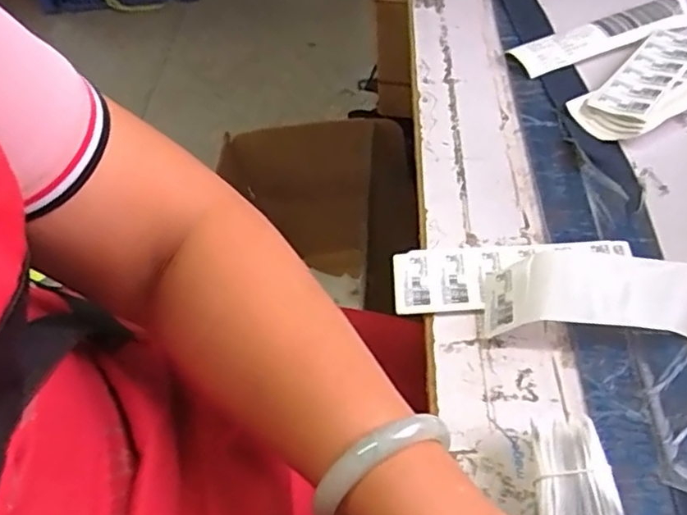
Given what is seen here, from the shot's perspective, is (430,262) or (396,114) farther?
(396,114)

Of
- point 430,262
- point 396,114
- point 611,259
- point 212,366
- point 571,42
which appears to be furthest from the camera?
point 396,114

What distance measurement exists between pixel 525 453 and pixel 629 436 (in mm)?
60

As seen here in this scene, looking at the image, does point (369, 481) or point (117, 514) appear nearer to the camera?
point (369, 481)

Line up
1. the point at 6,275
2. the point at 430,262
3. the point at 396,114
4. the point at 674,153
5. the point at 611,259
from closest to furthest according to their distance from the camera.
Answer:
1. the point at 6,275
2. the point at 611,259
3. the point at 430,262
4. the point at 674,153
5. the point at 396,114

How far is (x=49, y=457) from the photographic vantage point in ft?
0.836

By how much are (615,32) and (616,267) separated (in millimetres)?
327

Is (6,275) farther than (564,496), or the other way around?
(564,496)

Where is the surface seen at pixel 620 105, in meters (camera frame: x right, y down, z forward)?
(0.232, -0.128, 0.502)

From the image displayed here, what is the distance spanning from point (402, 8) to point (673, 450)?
86.6 centimetres

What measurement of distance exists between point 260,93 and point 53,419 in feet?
5.796

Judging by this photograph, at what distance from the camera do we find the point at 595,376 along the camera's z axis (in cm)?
35.8

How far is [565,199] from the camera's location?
45.8 centimetres

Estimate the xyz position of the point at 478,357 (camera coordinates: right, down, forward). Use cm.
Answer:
(8.5, 6.3, 38.1)

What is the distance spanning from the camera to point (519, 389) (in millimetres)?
362

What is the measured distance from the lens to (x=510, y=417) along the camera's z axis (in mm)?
351

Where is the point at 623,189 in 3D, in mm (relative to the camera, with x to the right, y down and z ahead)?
(213, -52, 454)

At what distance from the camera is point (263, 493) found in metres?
0.337

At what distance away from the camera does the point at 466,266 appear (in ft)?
1.377

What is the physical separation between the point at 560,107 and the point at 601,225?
0.139m

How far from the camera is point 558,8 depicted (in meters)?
0.699

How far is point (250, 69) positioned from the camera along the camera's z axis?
1.974 meters

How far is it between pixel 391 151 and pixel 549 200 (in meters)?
0.627
